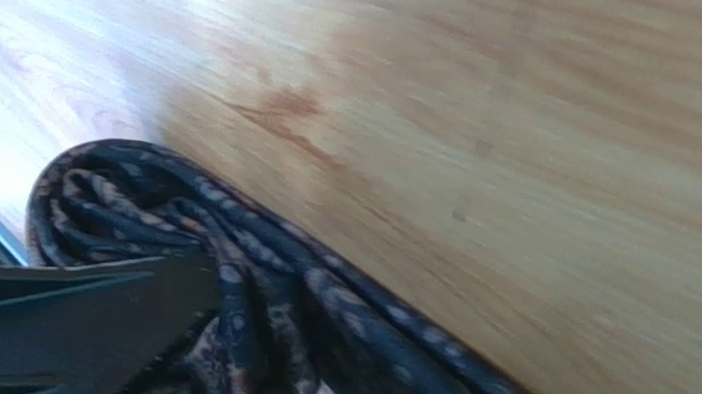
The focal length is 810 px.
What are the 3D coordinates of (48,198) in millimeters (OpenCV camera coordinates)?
(-63, 0, 161)

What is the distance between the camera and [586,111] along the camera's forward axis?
7.4 cm

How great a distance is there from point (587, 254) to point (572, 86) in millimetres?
19

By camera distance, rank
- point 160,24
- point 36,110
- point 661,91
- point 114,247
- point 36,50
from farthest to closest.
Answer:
point 36,110 → point 36,50 → point 114,247 → point 160,24 → point 661,91

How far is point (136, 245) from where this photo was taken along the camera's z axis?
0.153 m

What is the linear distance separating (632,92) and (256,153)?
2.78 inches

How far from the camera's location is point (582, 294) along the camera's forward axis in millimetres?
88

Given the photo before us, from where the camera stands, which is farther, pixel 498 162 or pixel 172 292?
pixel 172 292

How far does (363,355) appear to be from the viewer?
4.82 inches

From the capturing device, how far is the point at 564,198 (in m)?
0.082

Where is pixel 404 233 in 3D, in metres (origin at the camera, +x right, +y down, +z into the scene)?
(0.007, 0.005, 0.108)

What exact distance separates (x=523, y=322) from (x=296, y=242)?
0.045m

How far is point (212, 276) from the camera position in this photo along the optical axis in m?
0.142

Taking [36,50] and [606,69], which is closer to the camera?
[606,69]

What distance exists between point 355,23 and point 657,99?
0.035m

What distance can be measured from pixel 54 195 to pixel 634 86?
4.88 inches

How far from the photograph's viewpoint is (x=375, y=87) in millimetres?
96

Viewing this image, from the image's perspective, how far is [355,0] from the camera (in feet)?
0.294

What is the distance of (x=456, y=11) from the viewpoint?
79 millimetres

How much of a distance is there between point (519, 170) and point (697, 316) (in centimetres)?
2.1

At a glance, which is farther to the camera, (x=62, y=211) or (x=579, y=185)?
(x=62, y=211)

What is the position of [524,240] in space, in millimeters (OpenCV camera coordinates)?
(18, 5, 90)

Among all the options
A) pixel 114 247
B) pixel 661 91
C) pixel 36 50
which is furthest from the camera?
pixel 36 50
